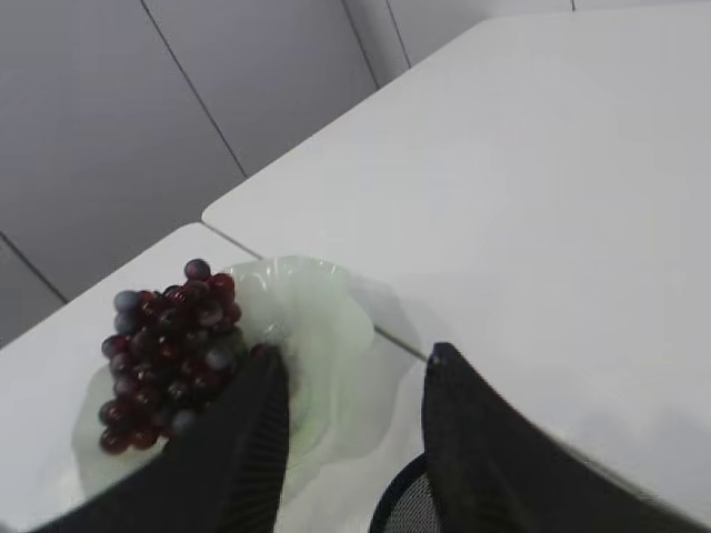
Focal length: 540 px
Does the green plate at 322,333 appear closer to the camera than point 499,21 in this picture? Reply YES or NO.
YES
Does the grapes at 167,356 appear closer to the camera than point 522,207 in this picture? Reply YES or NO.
YES
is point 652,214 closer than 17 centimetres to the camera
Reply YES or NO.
NO
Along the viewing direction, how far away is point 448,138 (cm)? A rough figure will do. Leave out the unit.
62
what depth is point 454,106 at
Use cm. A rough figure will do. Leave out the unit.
68
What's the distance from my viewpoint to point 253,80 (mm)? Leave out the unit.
1051
